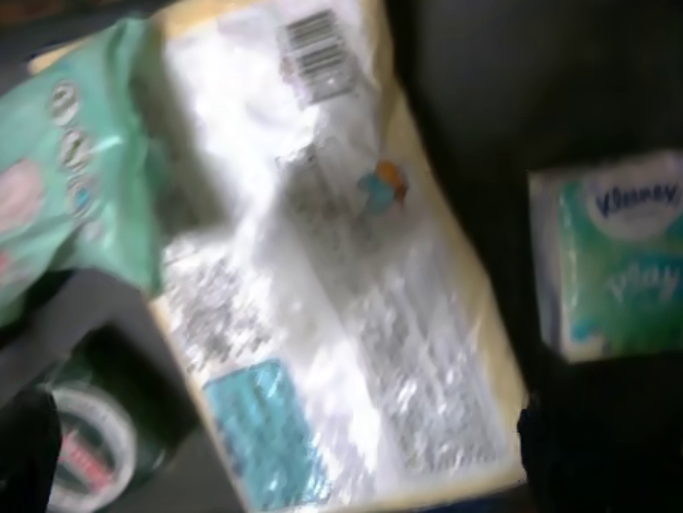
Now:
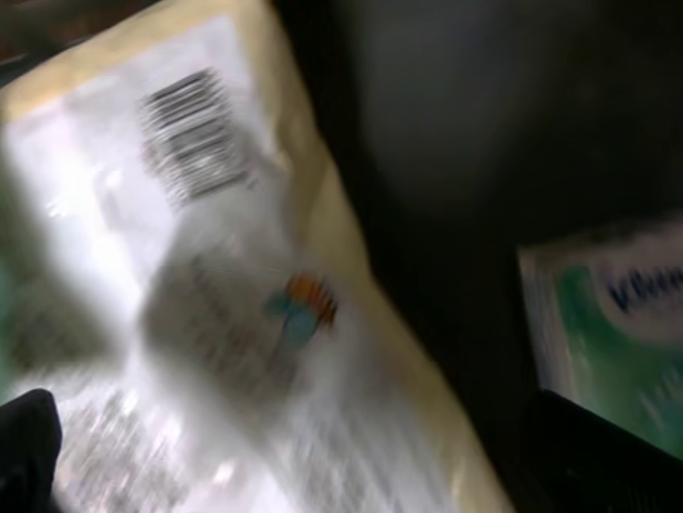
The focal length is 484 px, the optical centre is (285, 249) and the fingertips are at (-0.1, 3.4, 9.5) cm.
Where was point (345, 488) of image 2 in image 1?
[394, 329]
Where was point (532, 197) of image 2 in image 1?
[544, 132]
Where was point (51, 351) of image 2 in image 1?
[180, 218]
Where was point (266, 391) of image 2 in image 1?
[346, 251]
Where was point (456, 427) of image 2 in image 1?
[481, 285]
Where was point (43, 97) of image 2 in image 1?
[198, 21]
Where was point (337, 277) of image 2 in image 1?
[408, 167]
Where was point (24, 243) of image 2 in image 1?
[173, 131]
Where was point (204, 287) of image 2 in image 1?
[314, 167]
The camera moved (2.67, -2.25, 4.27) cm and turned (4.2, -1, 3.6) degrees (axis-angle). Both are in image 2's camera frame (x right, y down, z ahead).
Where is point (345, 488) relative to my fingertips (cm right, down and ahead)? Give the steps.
Same point in image 1: (394, 329)
Lens distortion: small
Corrected for the turn = (394, 329) rotated by (-4.2, 1, -3.6) degrees = (411, 359)
Parallax in y = 359 - 488 = -129 px
Pixels from centre = 359 - 249 = 110 px
Depth = (focal length * move down - pixels from centre * move ahead) / parallax = (484 * (-2.25) - 110 * 4.27) / (-129) = (-1089 - 469.7) / (-129) = -1558.7 / (-129) = 12.1 cm
Right of the camera = (x - centre x) * depth / focal length = (345 - 285) * 12.1 / 484 = 1.5 cm
Down from the camera = (y - centre y) * depth / focal length = (488 - 249) * 12.1 / 484 = 6.0 cm
Offset = (right, down, depth) - fingertips = (1.5, 6.0, 12.1) - (-0.1, 3.4, 9.5) = (1.6, 2.6, 2.6) cm
Between the fingers? no
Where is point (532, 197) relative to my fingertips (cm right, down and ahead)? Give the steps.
Same point in image 1: (544, 132)
Lens distortion: small
Corrected for the turn = (544, 132) rotated by (-4.2, 1, -3.6) degrees = (544, 152)
Parallax in y = 152 - 197 = -45 px
Pixels from centre = 152 - 249 = -97 px
Depth = (focal length * move down - pixels from centre * move ahead) / parallax = (484 * (-2.25) - (-97) * 4.27) / (-45) = (-1089 - (-414.19)) / (-45) = -674.81 / (-45) = 15.0 cm
Right of the camera = (x - centre x) * depth / focal length = (532 - 285) * 15.0 / 484 = 7.7 cm
Down from the camera = (y - centre y) * depth / focal length = (197 - 249) * 15.0 / 484 = -1.6 cm
Offset = (right, down, depth) - fingertips = (7.7, -1.6, 15.0) - (-0.1, 3.4, 9.5) = (7.8, -5.0, 5.5) cm
Between the fingers? no
